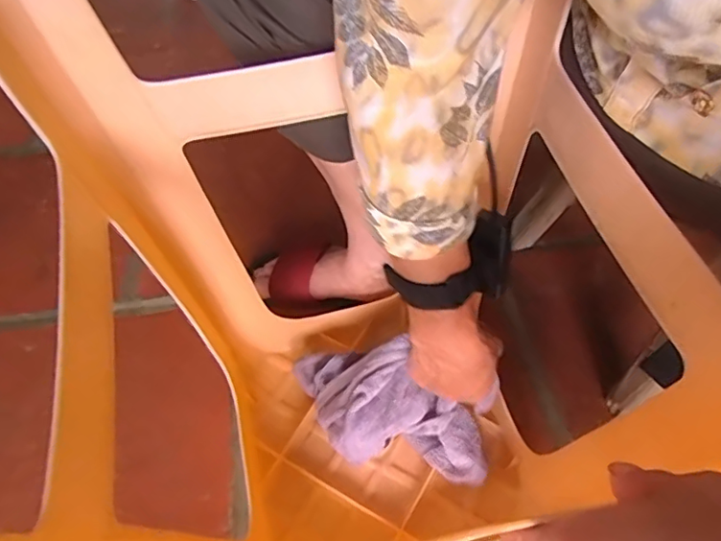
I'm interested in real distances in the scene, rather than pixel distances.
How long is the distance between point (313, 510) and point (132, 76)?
1.410ft

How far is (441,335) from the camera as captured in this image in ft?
1.46

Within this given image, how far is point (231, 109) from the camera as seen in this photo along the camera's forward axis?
16.15 inches

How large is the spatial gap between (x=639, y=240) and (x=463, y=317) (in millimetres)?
142

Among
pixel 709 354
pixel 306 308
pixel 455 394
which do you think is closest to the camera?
pixel 709 354

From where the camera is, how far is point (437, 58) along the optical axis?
289mm

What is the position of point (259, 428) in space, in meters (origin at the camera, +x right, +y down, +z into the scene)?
(-0.110, 0.172, 0.614)

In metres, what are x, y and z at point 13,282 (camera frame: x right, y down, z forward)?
(-0.494, 0.017, 0.805)

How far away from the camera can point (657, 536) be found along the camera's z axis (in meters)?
0.17

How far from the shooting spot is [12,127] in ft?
3.32

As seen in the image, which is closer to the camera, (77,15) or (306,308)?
(77,15)

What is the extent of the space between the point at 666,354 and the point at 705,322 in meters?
0.12

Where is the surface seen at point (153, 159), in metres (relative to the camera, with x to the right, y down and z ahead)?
(-0.157, -0.084, 0.428)

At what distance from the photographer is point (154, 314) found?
2.380 ft

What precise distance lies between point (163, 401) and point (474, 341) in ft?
1.24

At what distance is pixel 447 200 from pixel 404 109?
7.2cm

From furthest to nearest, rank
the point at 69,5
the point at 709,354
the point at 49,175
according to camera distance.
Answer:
the point at 49,175, the point at 69,5, the point at 709,354

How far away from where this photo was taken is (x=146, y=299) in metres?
0.74

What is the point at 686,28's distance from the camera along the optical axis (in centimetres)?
21.1

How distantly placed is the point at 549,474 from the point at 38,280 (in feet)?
2.39

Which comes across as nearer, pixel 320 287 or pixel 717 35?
pixel 717 35

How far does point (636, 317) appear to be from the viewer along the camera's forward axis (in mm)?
691

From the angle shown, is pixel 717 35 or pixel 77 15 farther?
pixel 77 15
